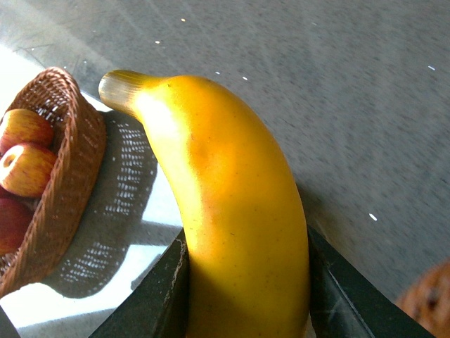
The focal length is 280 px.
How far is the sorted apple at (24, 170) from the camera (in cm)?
37.5
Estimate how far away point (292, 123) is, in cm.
27.9
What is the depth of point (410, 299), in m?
0.146
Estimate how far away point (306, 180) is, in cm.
25.6
